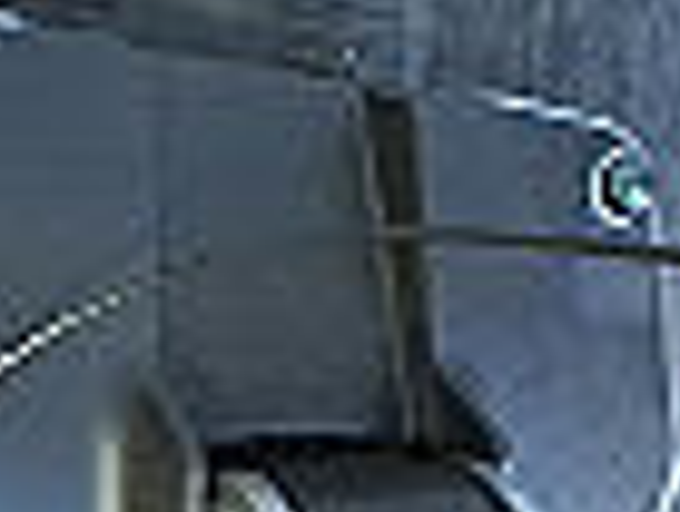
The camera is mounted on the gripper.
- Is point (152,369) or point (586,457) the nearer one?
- point (152,369)
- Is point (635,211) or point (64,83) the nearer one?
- point (64,83)
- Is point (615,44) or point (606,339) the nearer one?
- point (606,339)
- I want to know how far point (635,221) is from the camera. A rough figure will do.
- ~71 cm
